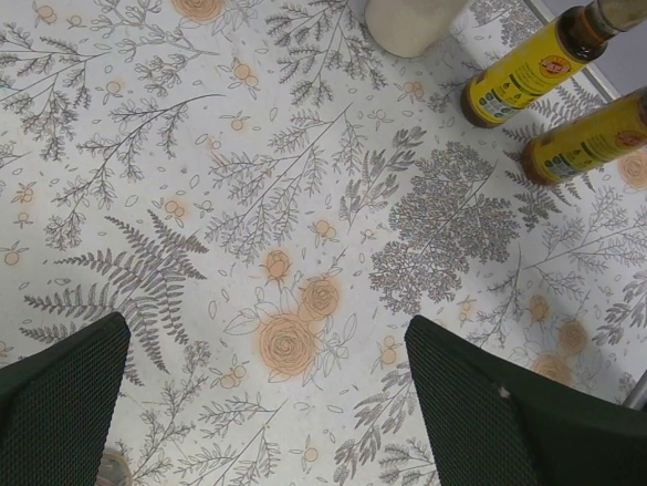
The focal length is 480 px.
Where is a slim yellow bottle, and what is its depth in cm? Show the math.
Location: (564, 47)
Edges: (549, 24), (581, 68)
Size in the image = sqrt((581 - 549)^2 + (68 - 24)^2) = 54 px
Physical size: about 3.5 cm
Depth = focal length * physical size / size in the image = 480 * 3.5 / 54 = 31.1 cm
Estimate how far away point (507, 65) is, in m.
0.340
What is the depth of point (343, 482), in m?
0.330
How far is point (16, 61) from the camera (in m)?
0.318
